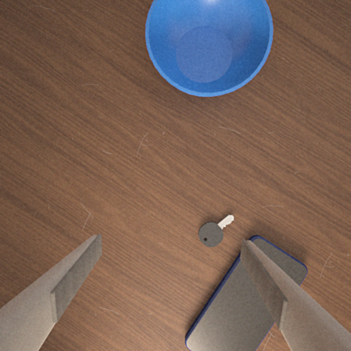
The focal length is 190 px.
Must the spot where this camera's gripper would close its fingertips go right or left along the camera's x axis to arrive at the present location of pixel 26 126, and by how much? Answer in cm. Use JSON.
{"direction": "left", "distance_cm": 16.7}

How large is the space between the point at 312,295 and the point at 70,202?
0.294m

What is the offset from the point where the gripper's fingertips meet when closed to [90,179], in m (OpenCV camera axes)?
(-0.095, -0.037, 0.103)

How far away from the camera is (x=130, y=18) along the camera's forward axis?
20.8 centimetres

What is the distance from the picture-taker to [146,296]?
8.43 inches

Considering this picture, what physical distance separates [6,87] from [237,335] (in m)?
0.379

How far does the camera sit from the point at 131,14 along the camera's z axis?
20.8cm

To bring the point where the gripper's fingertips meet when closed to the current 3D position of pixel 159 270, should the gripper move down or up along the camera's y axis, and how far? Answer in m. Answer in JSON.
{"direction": "down", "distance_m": 0.067}

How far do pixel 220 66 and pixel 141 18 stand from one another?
10.3cm

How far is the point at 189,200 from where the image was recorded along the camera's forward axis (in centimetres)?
21.1

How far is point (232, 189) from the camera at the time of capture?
0.210 meters

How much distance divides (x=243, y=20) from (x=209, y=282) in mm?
280

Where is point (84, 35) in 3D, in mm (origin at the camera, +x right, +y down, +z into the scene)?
(-102, -156, 210)

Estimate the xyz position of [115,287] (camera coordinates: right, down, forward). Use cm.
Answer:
(-6.9, 12.9, 21.5)

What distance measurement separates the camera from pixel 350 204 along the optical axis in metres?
0.208

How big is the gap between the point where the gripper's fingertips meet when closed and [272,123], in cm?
17.8

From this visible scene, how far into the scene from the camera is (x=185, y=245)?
0.696ft

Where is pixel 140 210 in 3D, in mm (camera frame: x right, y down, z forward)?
(-39, 39, 212)

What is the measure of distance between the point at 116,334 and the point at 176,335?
0.225 feet

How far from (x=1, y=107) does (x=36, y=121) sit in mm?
43

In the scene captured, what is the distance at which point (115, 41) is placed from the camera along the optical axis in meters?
0.209

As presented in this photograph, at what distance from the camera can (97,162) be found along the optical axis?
0.212m
